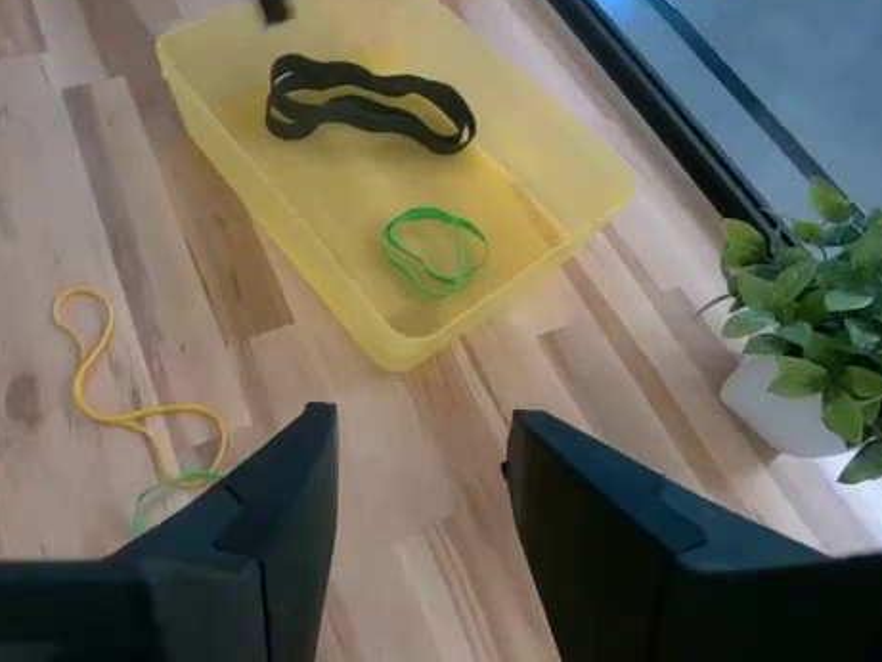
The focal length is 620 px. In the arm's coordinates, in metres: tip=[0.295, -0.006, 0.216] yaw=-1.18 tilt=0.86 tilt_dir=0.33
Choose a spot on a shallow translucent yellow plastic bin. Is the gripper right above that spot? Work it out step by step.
Shallow translucent yellow plastic bin: pixel (536, 182)
Where the gripper would land: (363, 574)
Offset right in the picture ≈ 0.117 m
Offset up in the picture ≈ 0.249 m
Picture right, in the arm's axes = (cos(yaw), sin(yaw)) = (cos(-1.18), sin(-1.18)) = (0.381, -0.925)
Picture up, in the arm's axes = (-sin(yaw), cos(yaw)) = (0.925, 0.381)
Move = offset right × picture right + offset up × picture up = 0.117 × (0.381, -0.925) + 0.249 × (0.925, 0.381) = (0.275, -0.013) m
New position = tip + move = (0.295, -0.006) + (0.275, -0.013) = (0.570, -0.019) m
Length of the move = √(0.275² + (-0.013)²) = 0.275 m
Lined up (within 0.02 m)? 0.275 ≥ 0.02, so no
